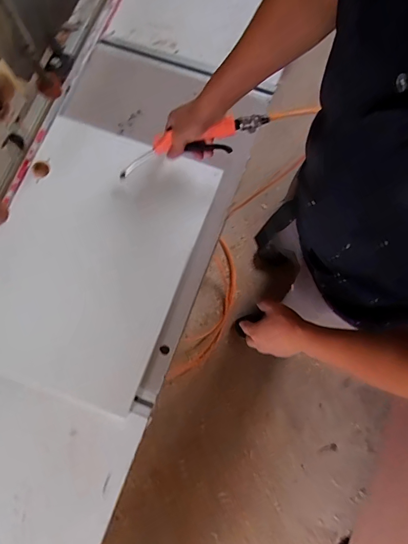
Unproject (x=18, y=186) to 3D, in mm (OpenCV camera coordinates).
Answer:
(-350, -161, 732)

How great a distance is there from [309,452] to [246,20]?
1317 mm

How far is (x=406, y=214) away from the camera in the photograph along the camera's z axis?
29.2cm

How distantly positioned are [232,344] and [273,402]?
10.07 inches

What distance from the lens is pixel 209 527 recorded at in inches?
51.68

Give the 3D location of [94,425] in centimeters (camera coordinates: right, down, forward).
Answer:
(-18.6, 26.1, 66.2)

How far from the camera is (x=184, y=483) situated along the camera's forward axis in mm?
1338

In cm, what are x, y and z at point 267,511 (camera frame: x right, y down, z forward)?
(21.4, 80.5, 130.5)

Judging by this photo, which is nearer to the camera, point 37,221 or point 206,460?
point 37,221

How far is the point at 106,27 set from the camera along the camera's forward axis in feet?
2.732

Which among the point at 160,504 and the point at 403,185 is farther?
the point at 160,504

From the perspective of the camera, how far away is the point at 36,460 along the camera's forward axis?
25.88 inches

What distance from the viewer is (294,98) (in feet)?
2.591

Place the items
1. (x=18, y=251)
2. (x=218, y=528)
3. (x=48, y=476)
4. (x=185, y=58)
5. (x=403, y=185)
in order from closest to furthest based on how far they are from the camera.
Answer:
1. (x=403, y=185)
2. (x=48, y=476)
3. (x=18, y=251)
4. (x=185, y=58)
5. (x=218, y=528)

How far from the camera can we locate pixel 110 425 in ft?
2.154

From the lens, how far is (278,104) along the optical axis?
795mm

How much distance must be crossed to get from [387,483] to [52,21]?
1810mm

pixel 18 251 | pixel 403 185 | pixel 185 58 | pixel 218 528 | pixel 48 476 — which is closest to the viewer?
pixel 403 185

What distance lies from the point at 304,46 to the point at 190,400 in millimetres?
1182

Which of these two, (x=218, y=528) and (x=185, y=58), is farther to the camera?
(x=218, y=528)

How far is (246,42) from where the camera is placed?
1.720 ft

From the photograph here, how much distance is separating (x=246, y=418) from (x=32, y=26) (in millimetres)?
1525

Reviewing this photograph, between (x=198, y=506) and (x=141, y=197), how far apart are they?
110.7cm
